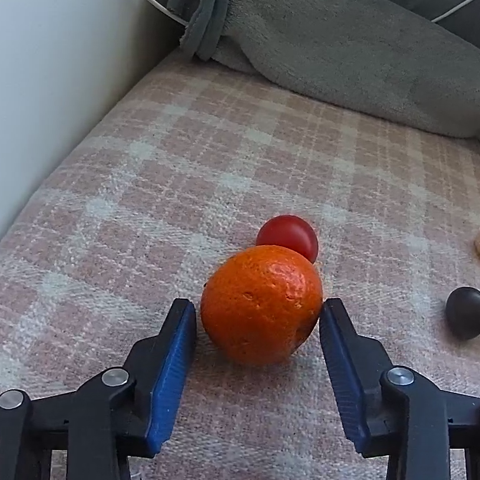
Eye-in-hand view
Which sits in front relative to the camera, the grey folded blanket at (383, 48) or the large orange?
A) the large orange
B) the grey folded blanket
A

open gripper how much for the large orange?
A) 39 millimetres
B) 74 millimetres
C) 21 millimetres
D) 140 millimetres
A

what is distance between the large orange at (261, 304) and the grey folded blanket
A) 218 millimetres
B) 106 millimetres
A

